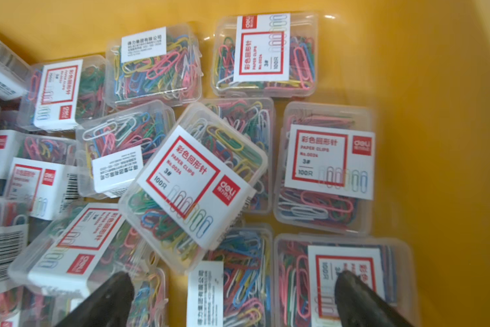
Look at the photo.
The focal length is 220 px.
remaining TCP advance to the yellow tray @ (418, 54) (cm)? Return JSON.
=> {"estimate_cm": 5.8}
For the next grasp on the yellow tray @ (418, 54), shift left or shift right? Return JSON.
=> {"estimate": "right"}
